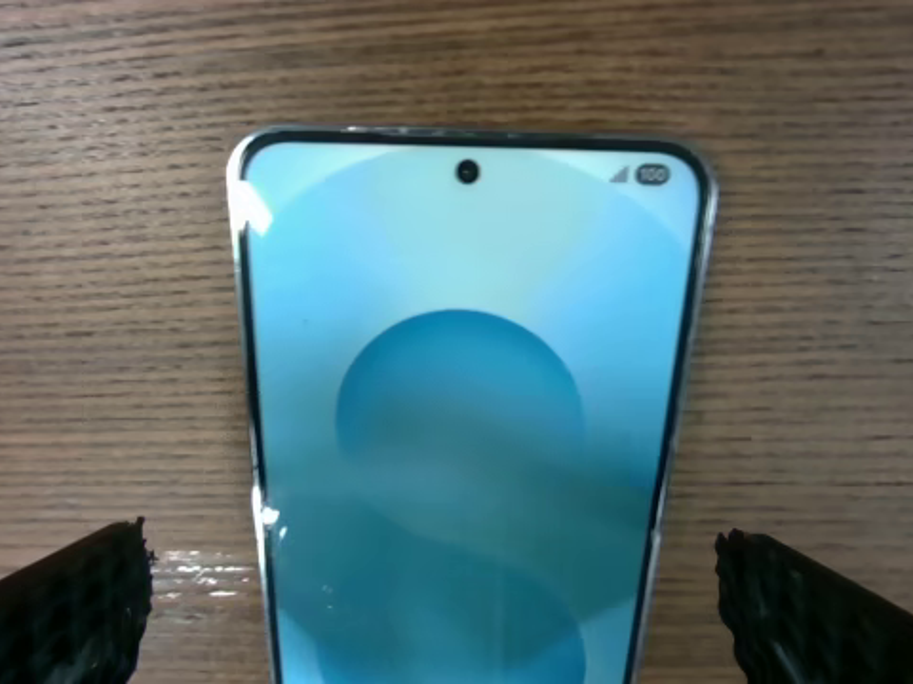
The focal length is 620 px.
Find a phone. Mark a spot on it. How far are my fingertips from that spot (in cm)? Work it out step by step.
Where the fingertips would meet: pixel (441, 561), depth ≈ 9.5 cm
Phone: pixel (470, 265), depth ≈ 9.6 cm
Forward = object depth - fingertip depth = 9.6 - 9.5 = 0.1 cm
Right of the fingertips ≈ 0.4 cm
Down from the fingertips ≈ -4.6 cm
Total distance = √(forward² + right² + down²) = √(0.1² + 0.4² + (-4.6)²) = 4.6 cm
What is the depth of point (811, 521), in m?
0.116
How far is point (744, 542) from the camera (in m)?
0.111
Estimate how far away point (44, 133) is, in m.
0.099
